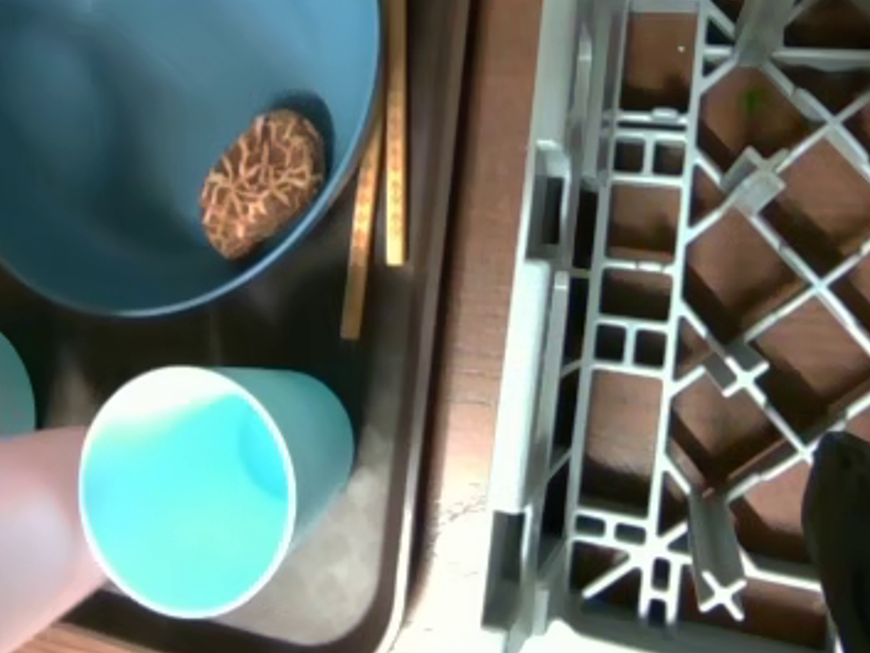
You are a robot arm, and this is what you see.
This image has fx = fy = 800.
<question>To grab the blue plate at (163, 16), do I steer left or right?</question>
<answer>Left</answer>
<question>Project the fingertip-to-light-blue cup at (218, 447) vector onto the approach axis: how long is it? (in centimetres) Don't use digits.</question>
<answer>Eighteen centimetres</answer>
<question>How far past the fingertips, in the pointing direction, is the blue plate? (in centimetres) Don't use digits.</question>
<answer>Twenty-nine centimetres</answer>
